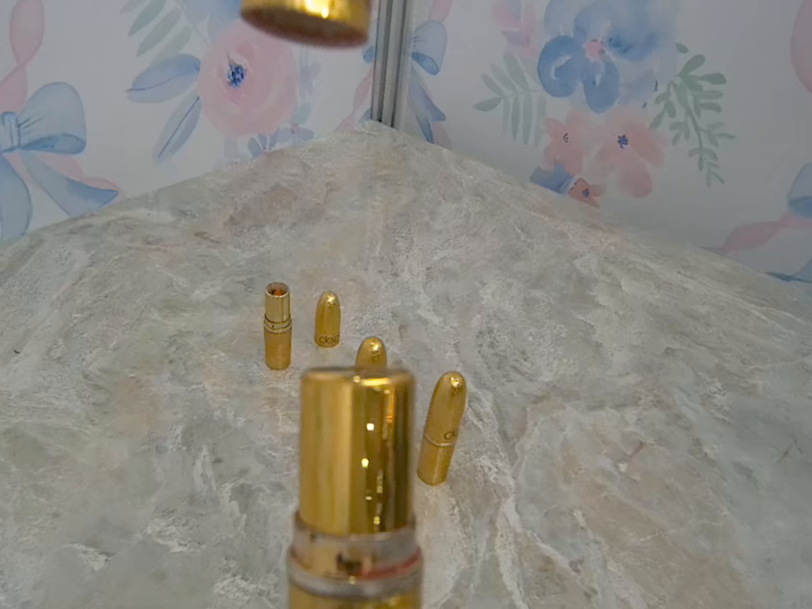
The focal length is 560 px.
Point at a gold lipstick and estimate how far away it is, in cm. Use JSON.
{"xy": [357, 555], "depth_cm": 6.9}
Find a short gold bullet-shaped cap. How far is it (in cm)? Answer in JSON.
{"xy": [445, 409], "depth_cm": 30.0}
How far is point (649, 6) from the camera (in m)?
0.567
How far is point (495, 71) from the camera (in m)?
0.704
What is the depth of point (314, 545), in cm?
7.0
